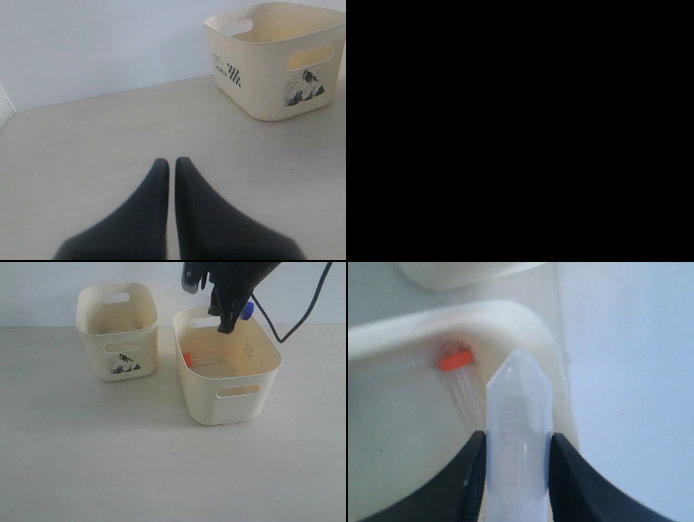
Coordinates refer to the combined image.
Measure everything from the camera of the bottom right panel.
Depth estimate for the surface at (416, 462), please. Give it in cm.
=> 28.8 cm
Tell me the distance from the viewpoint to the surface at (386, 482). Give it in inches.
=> 10.7 in
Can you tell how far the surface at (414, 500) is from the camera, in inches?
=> 2.6 in
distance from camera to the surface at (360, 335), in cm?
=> 25.3 cm
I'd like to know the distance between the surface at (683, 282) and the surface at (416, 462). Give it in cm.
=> 33.5 cm
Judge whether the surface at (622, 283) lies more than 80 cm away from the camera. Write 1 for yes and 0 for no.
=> 0
